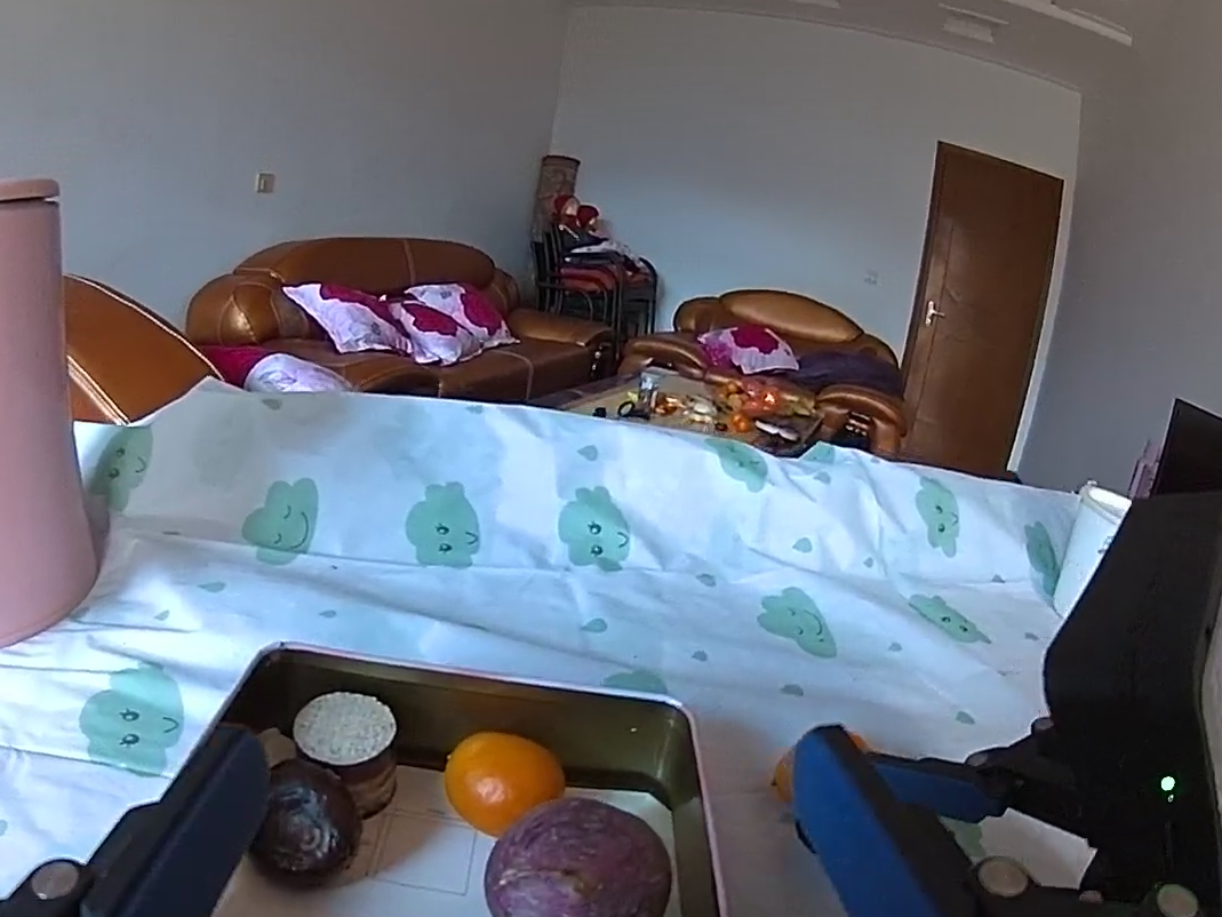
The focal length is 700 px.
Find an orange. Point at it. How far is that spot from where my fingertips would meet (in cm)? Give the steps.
Where the fingertips would meet: pixel (525, 723), depth ≈ 13.1 cm
Orange: pixel (498, 778), depth ≈ 20.9 cm
Forward = object depth - fingertip depth = 20.9 - 13.1 = 7.8 cm
Right of the fingertips ≈ -0.8 cm
Down from the fingertips ≈ 3.9 cm
Straight-line distance = √(forward² + right² + down²) = √(7.8² + (-0.8)² + 3.9²) = 8.8 cm
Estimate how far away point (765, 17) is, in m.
3.41
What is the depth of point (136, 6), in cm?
163.5
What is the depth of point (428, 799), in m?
0.23
